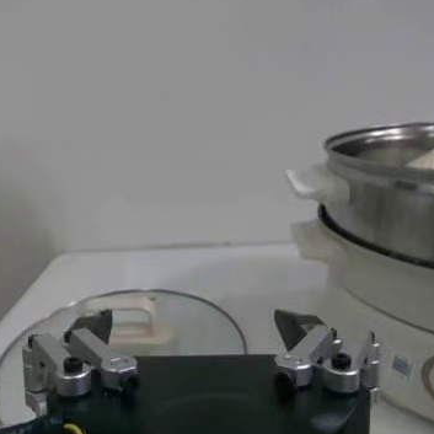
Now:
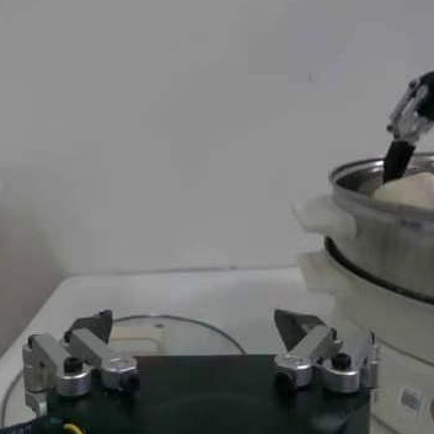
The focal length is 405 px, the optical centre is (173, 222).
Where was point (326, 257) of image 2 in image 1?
[319, 226]
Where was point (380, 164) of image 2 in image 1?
[377, 134]
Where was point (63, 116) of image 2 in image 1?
[53, 88]
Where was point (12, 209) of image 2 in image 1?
[3, 185]
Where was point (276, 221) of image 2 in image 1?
[269, 197]
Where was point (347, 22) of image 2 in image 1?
out of view
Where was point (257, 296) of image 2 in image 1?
[250, 271]
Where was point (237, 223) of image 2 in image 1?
[231, 198]
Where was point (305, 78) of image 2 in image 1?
[300, 49]
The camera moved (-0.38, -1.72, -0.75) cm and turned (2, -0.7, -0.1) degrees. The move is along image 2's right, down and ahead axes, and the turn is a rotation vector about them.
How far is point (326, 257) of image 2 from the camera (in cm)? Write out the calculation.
Match in image 1: (319, 226)
Lens distortion: small
Without the rotation = (319, 226) rotated by (-2, 0.7, 0.1) degrees = (325, 240)
Disparity in y = 240 − 257 = -17 px
Pixels from centre = 240 − 222 = 18 px
Depth = (focal length × move down − pixels from centre × move ahead) ÷ disparity = (405 × (-1.72) − 18 × (-0.75)) ÷ (-17) = (-696.6 − (-13.5)) ÷ (-17) = -683.1 ÷ (-17) = 40.2 cm
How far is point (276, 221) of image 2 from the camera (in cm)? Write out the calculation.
Match in image 1: (269, 197)
Lens distortion: small
Without the rotation = (269, 197) rotated by (-2, 0.7, 0.1) degrees = (274, 211)
Disparity in y = 211 − 221 = -10 px
Pixels from centre = 211 − 222 = -11 px
Depth = (focal length × move down − pixels from centre × move ahead) ÷ disparity = (405 × (-1.72) − (-11) × (-0.75)) ÷ (-10) = (-696.6 − 8.25) ÷ (-10) = -704.85 ÷ (-10) = 70.5 cm
